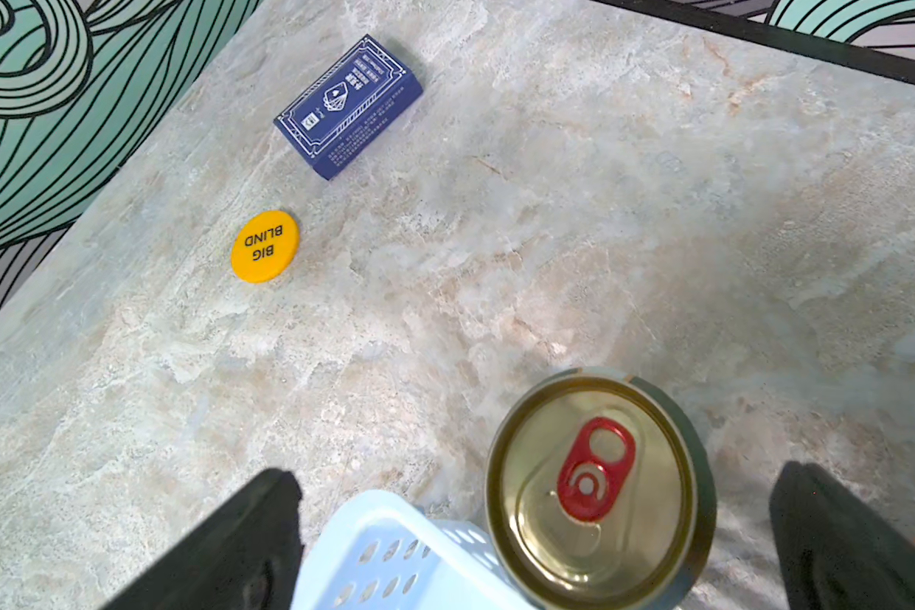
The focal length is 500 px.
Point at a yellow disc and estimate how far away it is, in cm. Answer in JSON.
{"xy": [266, 245], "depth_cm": 34.5}
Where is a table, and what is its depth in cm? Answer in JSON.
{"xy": [575, 192], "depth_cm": 30.3}
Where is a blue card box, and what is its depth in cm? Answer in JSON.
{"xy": [346, 108], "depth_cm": 35.7}
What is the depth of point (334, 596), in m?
0.169
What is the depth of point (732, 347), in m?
0.242
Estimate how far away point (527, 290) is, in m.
0.281
